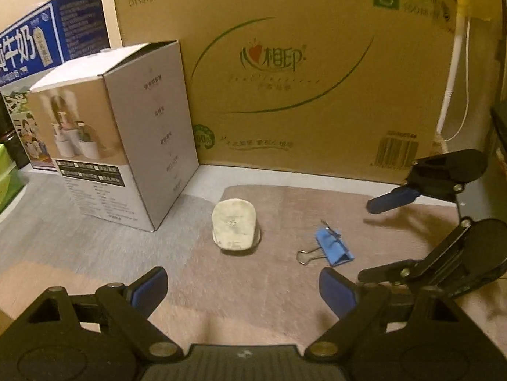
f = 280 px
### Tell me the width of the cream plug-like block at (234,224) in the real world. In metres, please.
0.042

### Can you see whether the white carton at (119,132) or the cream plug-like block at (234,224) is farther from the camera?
cream plug-like block

